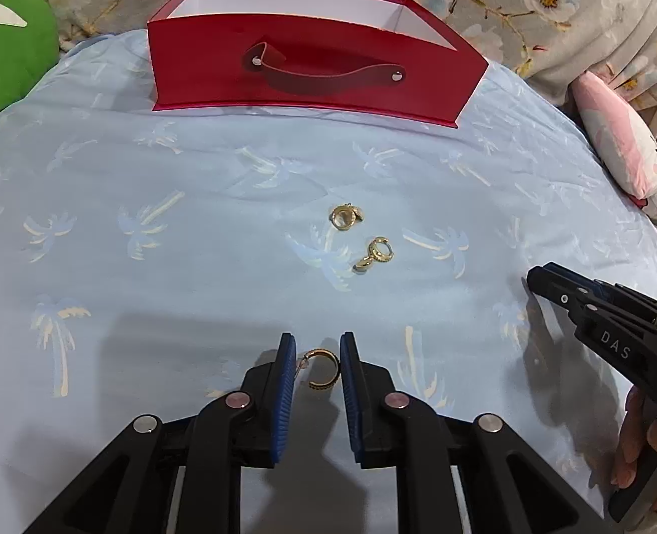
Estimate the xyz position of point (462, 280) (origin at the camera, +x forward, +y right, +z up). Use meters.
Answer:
(0.178, 0.083, -0.009)

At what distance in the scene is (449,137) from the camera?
28.9 centimetres

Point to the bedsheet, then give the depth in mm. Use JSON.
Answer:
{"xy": [116, 287], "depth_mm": 130}

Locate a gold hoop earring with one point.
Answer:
[323,369]

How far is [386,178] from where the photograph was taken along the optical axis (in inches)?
8.64

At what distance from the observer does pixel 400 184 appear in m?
0.220

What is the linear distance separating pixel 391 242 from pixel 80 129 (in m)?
0.288

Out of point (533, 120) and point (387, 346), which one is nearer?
point (387, 346)

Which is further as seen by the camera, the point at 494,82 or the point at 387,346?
the point at 494,82

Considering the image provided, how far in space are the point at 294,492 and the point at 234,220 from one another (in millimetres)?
142

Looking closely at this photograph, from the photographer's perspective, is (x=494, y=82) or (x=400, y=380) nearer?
(x=400, y=380)

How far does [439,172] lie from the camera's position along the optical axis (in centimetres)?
24.3

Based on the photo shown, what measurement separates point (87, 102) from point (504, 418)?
1.445ft

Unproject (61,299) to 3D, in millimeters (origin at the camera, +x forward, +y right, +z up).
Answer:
(117, -140, -18)

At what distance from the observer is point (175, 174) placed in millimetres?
181

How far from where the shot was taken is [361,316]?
151 mm

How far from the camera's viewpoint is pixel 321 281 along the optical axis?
0.517ft

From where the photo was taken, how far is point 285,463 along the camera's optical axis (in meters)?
0.105

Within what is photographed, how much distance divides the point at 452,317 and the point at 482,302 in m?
0.028
